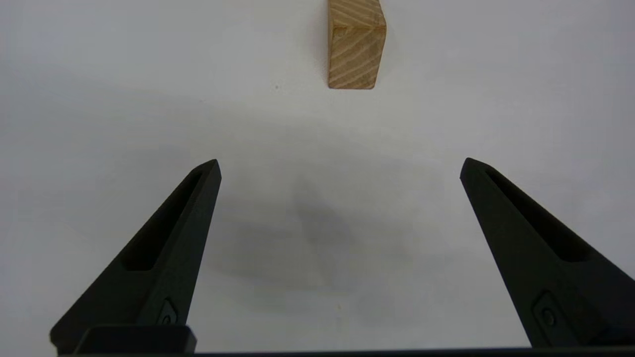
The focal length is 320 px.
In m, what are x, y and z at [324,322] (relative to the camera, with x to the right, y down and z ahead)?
(0.001, 0.084, 0.192)

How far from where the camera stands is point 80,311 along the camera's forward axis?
0.064m

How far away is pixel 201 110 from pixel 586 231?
23.7cm

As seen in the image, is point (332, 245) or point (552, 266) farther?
point (332, 245)

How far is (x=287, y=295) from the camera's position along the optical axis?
0.187 metres

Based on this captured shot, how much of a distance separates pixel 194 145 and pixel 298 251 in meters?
0.081

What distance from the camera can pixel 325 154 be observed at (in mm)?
175

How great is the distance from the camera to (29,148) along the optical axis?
0.163 metres

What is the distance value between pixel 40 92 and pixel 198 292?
132 millimetres

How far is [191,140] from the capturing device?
0.552 feet

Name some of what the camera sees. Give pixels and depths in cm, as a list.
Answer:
- small wedge (355, 45): 14.8 cm

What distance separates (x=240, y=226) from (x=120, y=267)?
10.5 cm

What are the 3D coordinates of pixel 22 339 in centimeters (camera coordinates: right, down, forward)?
(-17.0, 8.8, 18.0)

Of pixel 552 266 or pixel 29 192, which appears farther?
pixel 29 192

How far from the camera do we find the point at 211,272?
18.1 centimetres

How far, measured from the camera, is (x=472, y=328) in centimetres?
20.0

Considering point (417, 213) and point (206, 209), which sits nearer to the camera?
point (206, 209)

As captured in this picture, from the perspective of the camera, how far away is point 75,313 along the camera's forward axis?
2.48 inches
